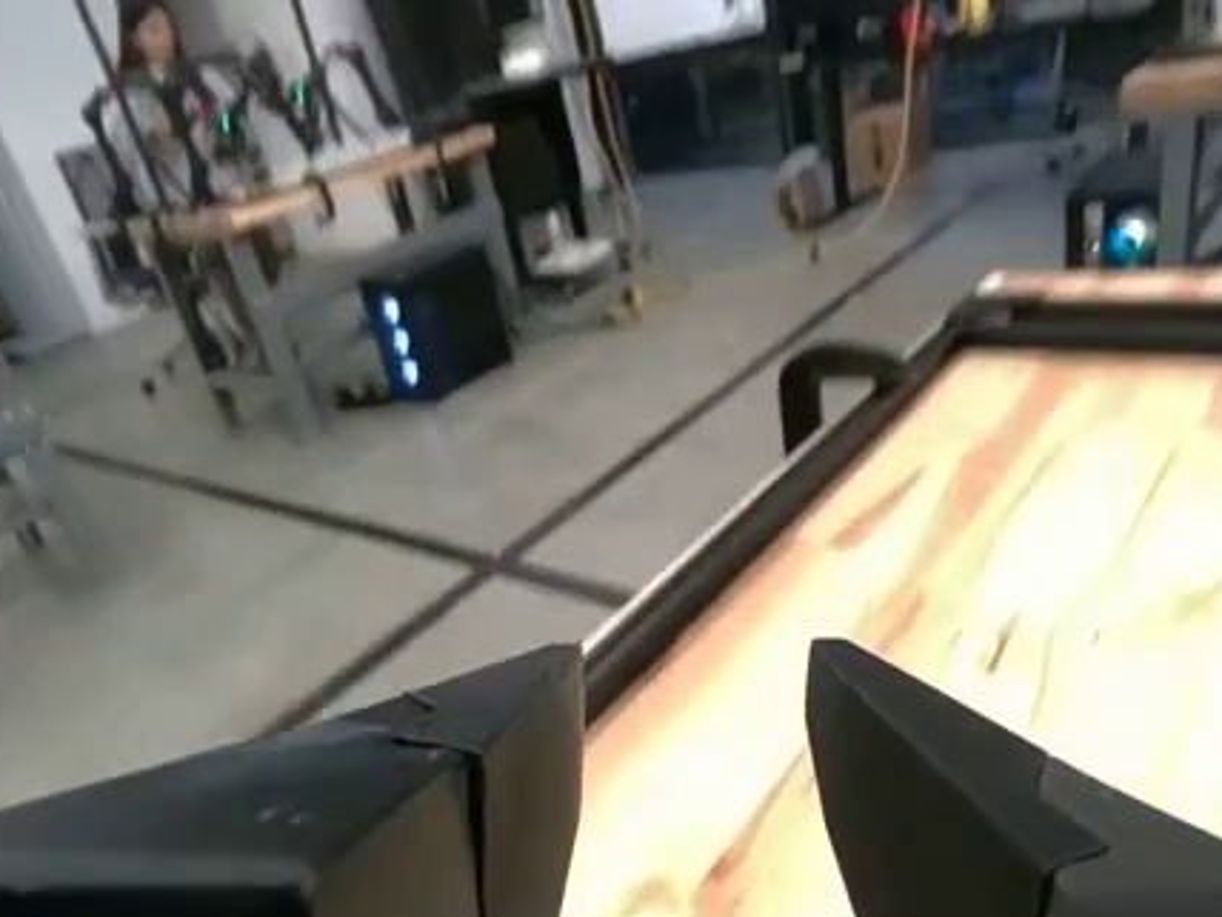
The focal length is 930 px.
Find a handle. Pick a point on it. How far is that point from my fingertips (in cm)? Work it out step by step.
Where the fingertips would meet: pixel (691, 685), depth ~ 11.0 cm
Handle: pixel (835, 361), depth ~ 68.5 cm
Forward = object depth - fingertip depth = 68.5 - 11.0 = 57.5 cm
Right of the fingertips ~ 16.0 cm
Down from the fingertips ~ -13.9 cm
Total distance = sqrt(forward**2 + right**2 + down**2) = sqrt(57.5**2 + 16.0**2 + (-13.9)**2) = 61.3 cm
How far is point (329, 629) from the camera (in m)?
2.31
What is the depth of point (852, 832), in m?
0.09
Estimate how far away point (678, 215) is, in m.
5.33
